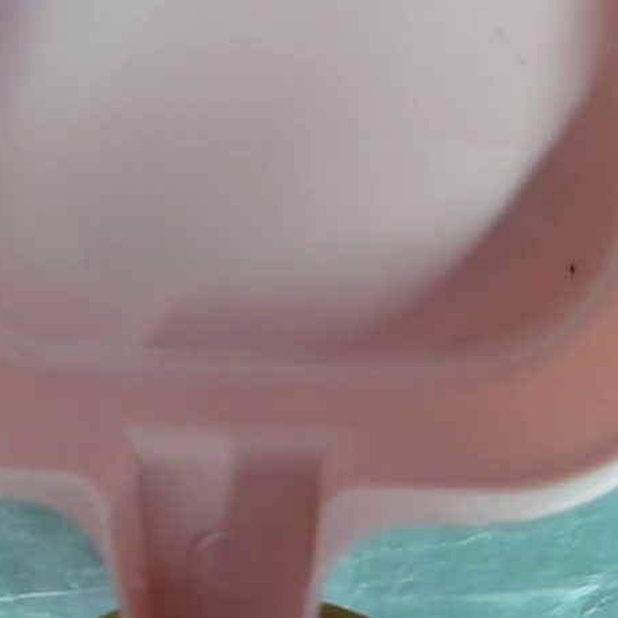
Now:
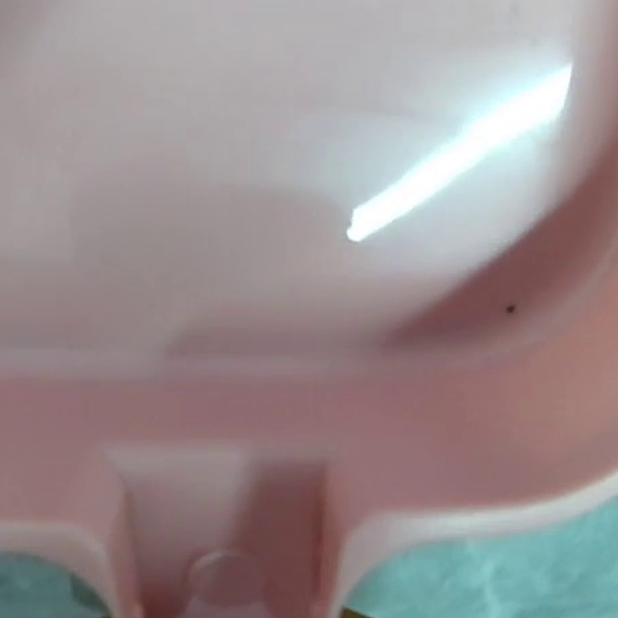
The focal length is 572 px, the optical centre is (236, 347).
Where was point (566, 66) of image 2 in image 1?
moved
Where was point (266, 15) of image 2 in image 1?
out of view
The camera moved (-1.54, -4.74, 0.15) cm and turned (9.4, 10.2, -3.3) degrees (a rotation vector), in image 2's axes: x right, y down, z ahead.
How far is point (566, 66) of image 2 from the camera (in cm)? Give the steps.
Match in image 1: it moved, so can't triangulate
Depth: about 6.6 cm
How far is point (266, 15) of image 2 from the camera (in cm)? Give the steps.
Match in image 1: out of view, so can't triangulate
Depth: about 6.5 cm
